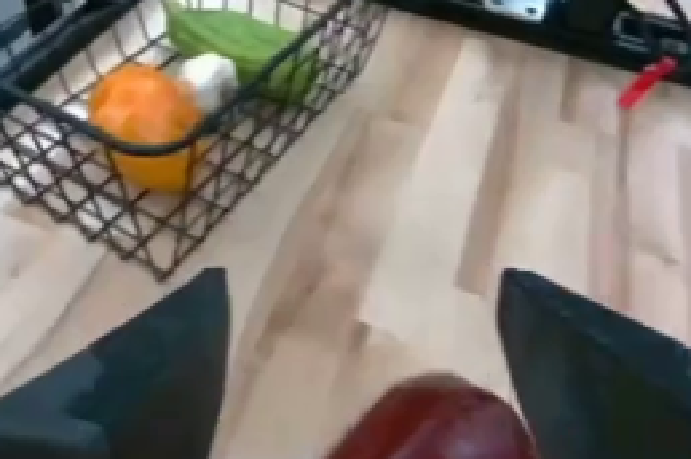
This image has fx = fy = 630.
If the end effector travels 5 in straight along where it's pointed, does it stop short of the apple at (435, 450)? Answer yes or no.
no
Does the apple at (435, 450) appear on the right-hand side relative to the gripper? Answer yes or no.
yes
